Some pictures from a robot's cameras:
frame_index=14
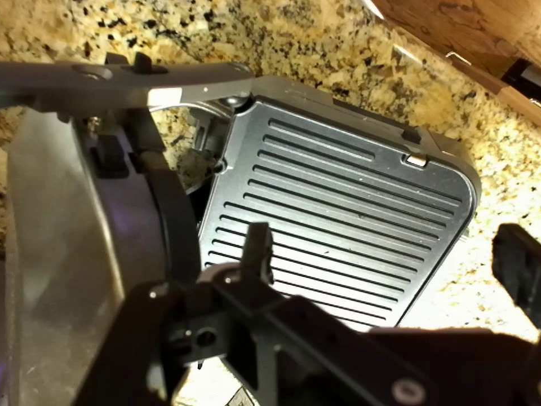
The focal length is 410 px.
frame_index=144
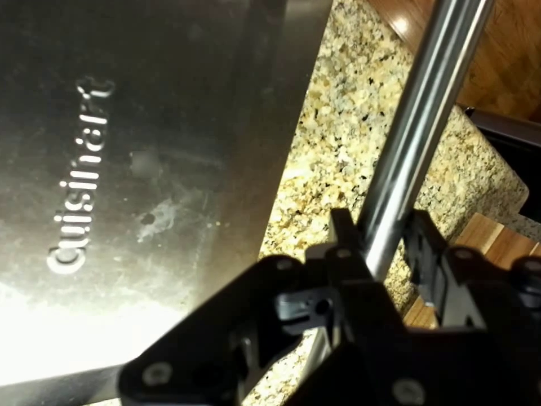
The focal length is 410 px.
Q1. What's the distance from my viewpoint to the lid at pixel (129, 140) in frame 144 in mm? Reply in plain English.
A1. Maybe 194mm.

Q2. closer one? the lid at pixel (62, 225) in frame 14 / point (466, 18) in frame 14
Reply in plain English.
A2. The lid at pixel (62, 225) in frame 14, by the look of it.

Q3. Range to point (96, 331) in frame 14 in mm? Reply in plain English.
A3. About 161mm from the camera.

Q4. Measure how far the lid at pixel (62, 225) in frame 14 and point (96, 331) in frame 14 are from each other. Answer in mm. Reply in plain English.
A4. They're about 50mm apart.

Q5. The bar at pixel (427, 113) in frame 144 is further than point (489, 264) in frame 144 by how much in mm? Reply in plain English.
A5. Something like 25mm.

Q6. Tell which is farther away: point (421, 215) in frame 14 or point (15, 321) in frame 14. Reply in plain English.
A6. Point (421, 215) in frame 14 is deeper.

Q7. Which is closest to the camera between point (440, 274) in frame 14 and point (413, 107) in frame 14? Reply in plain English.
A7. Point (413, 107) in frame 14 is nearer.

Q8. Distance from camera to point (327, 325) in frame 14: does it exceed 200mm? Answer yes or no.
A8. No.

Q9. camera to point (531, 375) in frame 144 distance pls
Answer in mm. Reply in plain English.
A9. Approximately 69mm.

